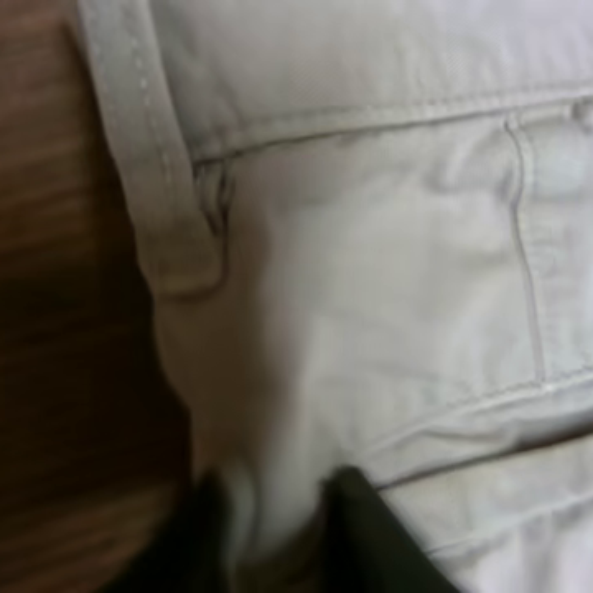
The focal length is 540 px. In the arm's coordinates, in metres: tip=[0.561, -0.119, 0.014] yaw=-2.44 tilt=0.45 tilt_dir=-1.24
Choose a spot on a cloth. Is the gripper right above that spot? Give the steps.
Cloth: at (470, 195)
Going straight down, the gripper lands at: (286, 487)
Gap right in the image ≈ 0.040 m
Gap up in the image ≈ 0.055 m
Image right, in the arm's axes = (cos(yaw), sin(yaw)) = (cos(-2.44), sin(-2.44)) = (-0.764, -0.645)
Image up, in the arm's axes = (-sin(yaw), cos(yaw)) = (0.645, -0.764)
Move = gap right × image right + gap up × image up = 0.040 × (-0.764, -0.645) + 0.055 × (0.645, -0.764) = (0.005, -0.068) m
Target = tip + move = (0.561, -0.119) + (0.005, -0.068) = (0.566, -0.187) m
Distance to move = √(0.005² + (-0.068)²) = 0.068 m
Lined up (within 0.02 m)? 0.068 ≥ 0.02, so no
